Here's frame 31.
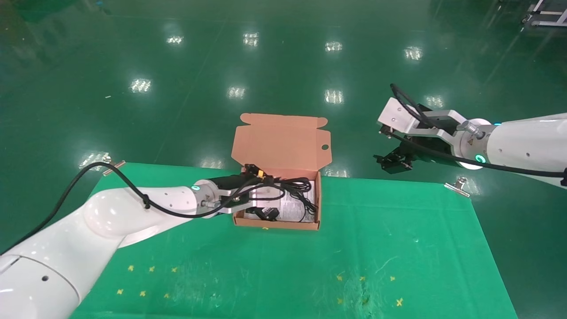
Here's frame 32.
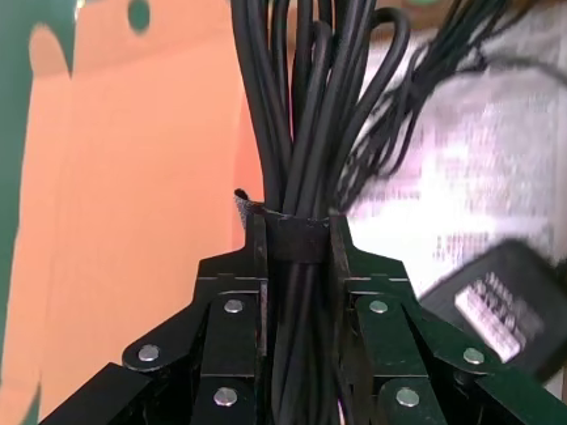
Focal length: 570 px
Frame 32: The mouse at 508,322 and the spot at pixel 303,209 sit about 12 cm from each other.
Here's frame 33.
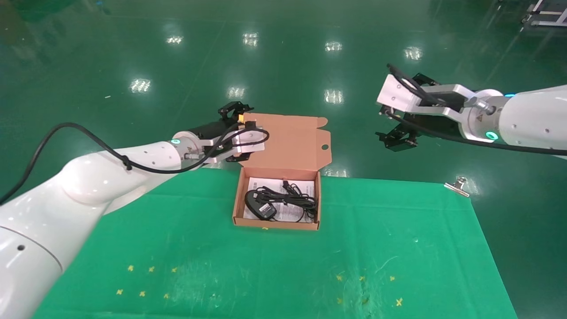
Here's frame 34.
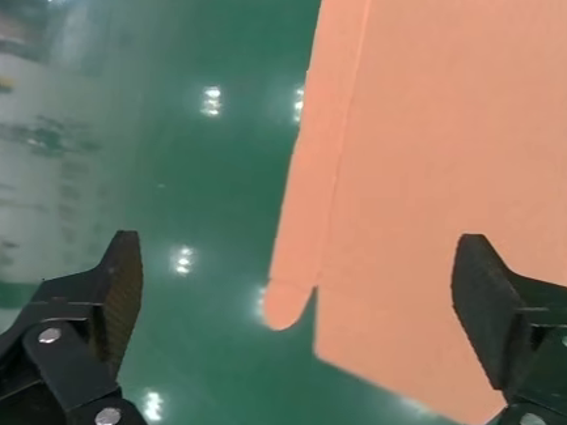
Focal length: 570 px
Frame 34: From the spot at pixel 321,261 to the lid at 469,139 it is 16 cm.
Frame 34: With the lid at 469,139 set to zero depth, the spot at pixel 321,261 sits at 10 cm.
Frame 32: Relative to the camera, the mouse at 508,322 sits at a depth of 23 cm.
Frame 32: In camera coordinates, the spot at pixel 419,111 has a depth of 27 cm.
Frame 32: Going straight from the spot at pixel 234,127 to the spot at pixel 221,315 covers 21 cm.
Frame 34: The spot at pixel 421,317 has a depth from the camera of 37 cm.
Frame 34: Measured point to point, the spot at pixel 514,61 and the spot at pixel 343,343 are 23 cm apart.
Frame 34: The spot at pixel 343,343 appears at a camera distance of 43 cm.
